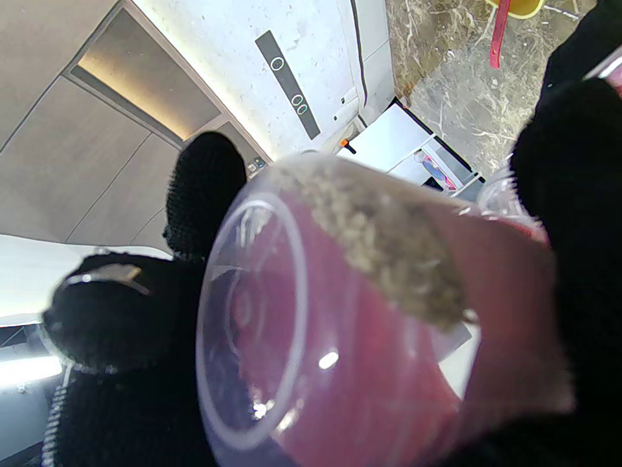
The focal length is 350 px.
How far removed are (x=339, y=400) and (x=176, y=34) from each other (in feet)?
2.600

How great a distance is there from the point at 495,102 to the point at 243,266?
2.675ft

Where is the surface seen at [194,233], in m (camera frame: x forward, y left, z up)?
(0.097, 0.033, 0.000)

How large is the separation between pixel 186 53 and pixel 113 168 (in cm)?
33.3

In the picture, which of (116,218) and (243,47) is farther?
(116,218)

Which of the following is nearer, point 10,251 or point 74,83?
point 74,83

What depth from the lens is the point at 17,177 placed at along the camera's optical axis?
70.7 cm

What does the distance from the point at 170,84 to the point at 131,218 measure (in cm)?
42.7

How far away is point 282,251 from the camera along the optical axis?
0.234 ft

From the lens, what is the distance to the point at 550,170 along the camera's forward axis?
0.207 feet

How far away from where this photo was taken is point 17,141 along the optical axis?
0.652 m

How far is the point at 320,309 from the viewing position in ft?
0.214

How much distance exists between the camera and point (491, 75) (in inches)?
26.66

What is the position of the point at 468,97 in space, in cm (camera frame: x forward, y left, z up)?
(83.5, -36.4, 31.4)

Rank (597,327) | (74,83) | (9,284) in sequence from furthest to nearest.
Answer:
1. (9,284)
2. (74,83)
3. (597,327)

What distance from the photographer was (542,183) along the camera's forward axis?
0.064 metres

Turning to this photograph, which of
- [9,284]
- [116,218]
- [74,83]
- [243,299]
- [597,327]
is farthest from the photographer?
[116,218]

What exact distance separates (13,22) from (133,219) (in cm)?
57.1

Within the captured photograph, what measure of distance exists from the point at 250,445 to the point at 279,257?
3.6 cm

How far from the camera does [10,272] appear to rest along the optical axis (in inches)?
30.81

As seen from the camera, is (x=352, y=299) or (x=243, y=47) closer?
(x=352, y=299)

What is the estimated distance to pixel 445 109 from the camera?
1.031 meters

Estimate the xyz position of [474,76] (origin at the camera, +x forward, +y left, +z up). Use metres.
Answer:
(0.738, -0.334, 0.322)
